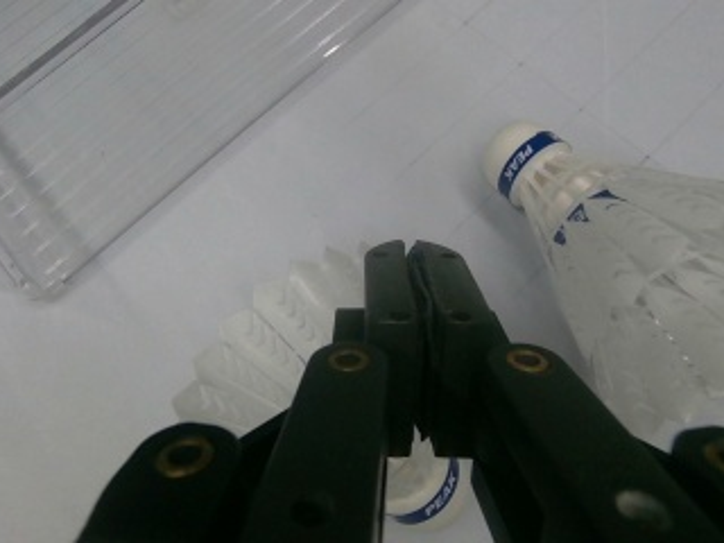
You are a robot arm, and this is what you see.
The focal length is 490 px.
estimated depth of pixel (82,322): 18.5 centimeters
pixel (91,121) range from camera: 20.8 centimeters
depth of pixel (53,369): 18.1 centimeters
nearer item, pixel (621,98) vs pixel (57,89): pixel (621,98)
Euclidean pixel (14,347)–pixel (53,369): 1.9 centimeters
depth of pixel (14,347): 18.6 centimeters
spatial distance pixel (82,322) to pixel (91,121): 8.6 centimeters
